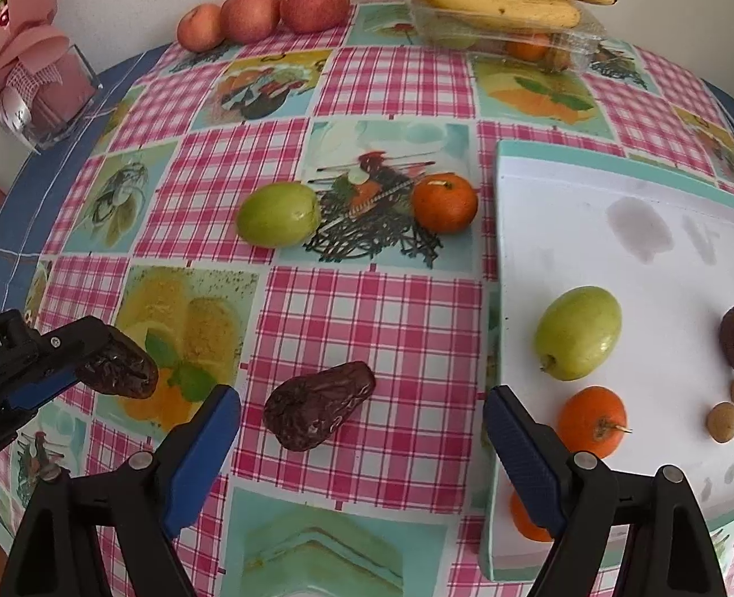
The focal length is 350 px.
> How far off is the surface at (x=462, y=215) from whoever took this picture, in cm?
about 17.0 centimetres
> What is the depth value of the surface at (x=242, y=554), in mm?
about 139 millimetres
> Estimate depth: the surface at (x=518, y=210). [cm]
about 18.7 centimetres
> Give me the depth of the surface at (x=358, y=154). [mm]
about 217 millimetres
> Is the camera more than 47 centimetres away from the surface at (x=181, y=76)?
nope
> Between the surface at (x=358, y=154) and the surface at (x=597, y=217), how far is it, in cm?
about 16.2 centimetres
